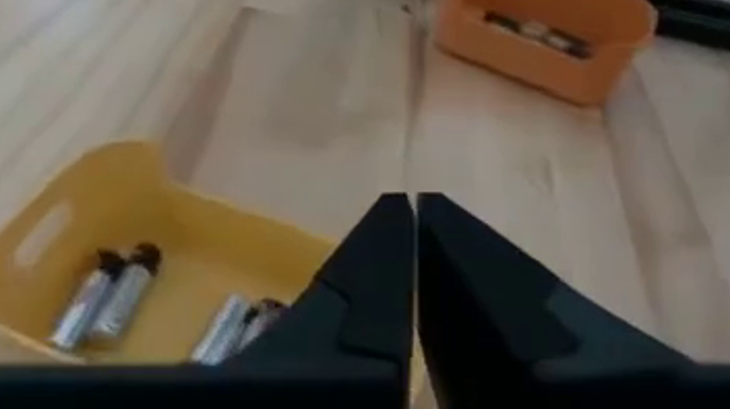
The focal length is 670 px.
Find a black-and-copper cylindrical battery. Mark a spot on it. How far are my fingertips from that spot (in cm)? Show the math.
Where the fingertips would meet: pixel (408, 224), depth ≈ 11.0 cm
Black-and-copper cylindrical battery: pixel (141, 265), depth ≈ 29.4 cm
Forward = object depth - fingertip depth = 29.4 - 11.0 = 18.4 cm
Right of the fingertips ≈ -10.0 cm
Down from the fingertips ≈ 5.0 cm
Total distance = √(forward² + right² + down²) = √(18.4² + (-10.0)² + 5.0²) = 21.5 cm
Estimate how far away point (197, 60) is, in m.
0.453
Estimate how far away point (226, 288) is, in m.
0.302
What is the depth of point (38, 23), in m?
0.458
